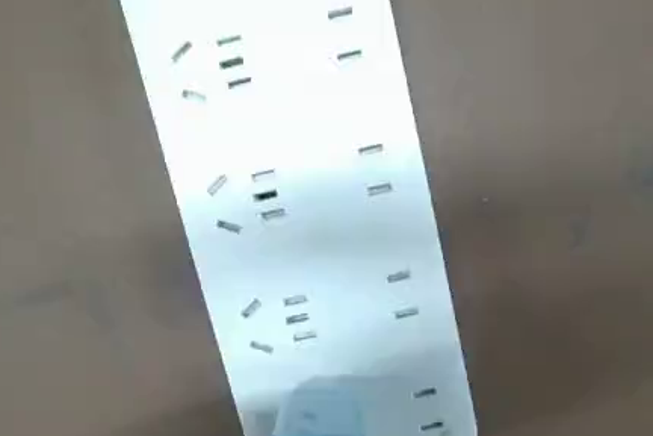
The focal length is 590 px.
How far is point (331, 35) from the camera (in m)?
0.180
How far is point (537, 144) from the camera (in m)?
0.208
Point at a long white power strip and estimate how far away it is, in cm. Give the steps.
Location: (263, 31)
Edges: (183, 218), (424, 167)
Apparent size = √((424 - 183)² + (218 - 167)²) = 246 px
Actual size ≈ 8.0 cm
Depth = focal length · actual size / apparent size = 590 · 8.0 / 246 = 19.2 cm
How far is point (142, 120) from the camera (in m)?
0.205
